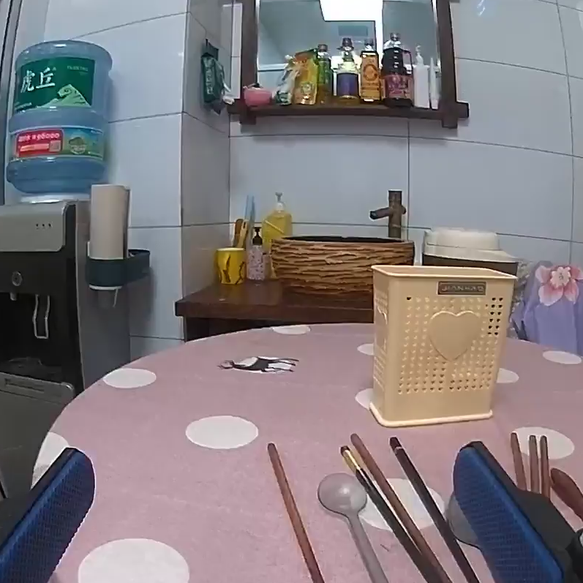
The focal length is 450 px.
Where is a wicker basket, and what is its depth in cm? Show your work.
Position in the image: (310, 263)
Edges: (342, 295), (343, 237)
Span in pixels = sqrt((343 - 342)^2 + (295 - 237)^2) = 58 px
True span ≈ 13.7 cm
Depth = focal length * true span / span in pixels = 450 * 13.7 / 58 = 106.3 cm
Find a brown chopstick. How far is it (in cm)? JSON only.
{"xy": [278, 468], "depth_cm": 36.0}
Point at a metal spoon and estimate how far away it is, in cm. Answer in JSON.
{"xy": [339, 491], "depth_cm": 30.7}
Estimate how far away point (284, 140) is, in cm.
140.0
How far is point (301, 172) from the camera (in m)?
1.414
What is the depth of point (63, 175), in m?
0.938
